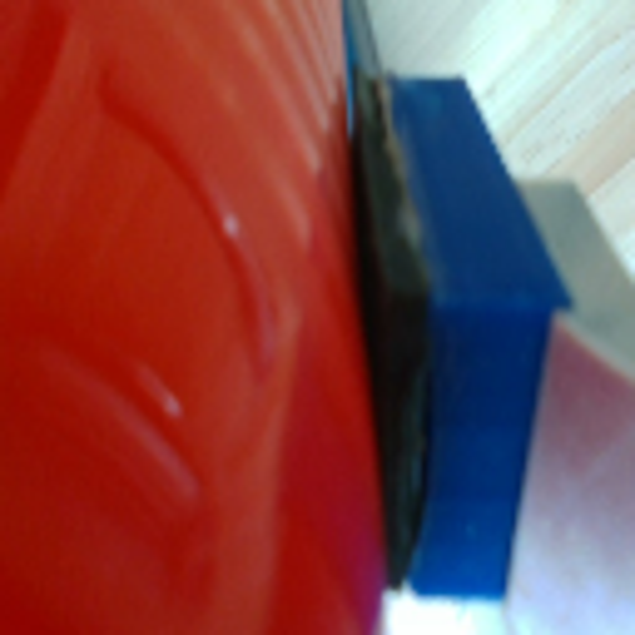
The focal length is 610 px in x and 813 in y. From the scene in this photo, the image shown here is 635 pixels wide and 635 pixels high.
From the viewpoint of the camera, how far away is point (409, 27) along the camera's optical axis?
1.288 feet

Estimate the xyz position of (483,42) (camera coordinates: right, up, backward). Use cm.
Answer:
(10.7, 13.2, -39.9)

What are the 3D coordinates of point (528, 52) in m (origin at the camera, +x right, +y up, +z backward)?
(0.137, 0.128, -0.402)

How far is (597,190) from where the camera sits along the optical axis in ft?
1.475

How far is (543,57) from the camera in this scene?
40.4 cm

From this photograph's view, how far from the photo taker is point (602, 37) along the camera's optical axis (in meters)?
0.399

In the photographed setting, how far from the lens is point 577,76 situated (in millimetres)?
411

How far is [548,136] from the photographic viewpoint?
429 millimetres

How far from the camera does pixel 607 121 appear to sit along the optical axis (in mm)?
426

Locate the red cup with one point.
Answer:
[176, 324]

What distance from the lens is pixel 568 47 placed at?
0.401 m
